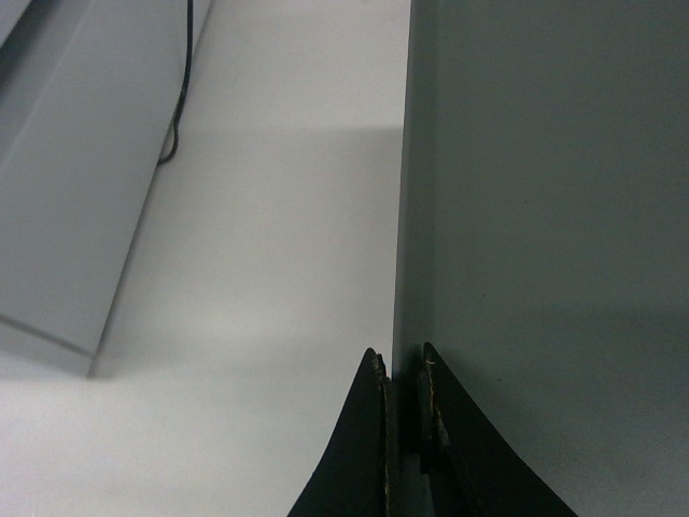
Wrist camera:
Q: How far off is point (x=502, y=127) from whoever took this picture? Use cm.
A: Roughly 13.6 cm from the viewpoint.
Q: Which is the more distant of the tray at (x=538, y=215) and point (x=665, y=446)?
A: The tray at (x=538, y=215) lies farther out.
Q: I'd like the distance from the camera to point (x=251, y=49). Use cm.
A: 39.0 cm.
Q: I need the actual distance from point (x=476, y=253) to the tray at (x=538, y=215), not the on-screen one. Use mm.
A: It's about 22 mm.
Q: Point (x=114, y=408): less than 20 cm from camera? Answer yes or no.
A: no
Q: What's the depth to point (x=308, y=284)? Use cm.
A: 26.9 cm, roughly.
